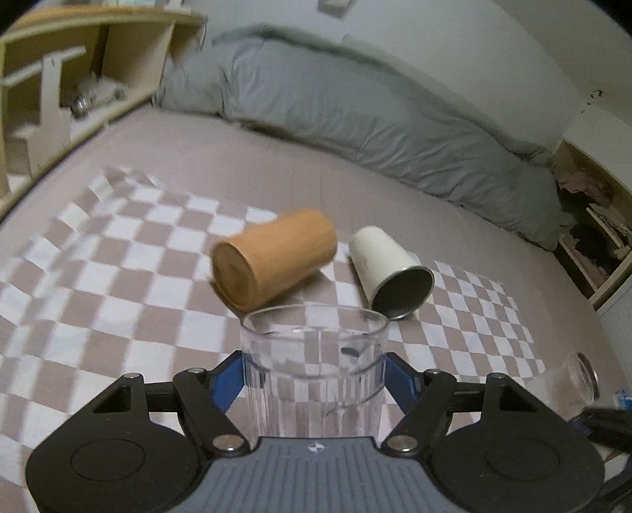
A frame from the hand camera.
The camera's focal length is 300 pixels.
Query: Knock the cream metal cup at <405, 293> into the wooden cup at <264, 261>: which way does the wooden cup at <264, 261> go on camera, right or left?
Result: Left.
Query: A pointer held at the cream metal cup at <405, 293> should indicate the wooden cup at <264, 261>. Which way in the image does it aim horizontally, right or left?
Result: Left.
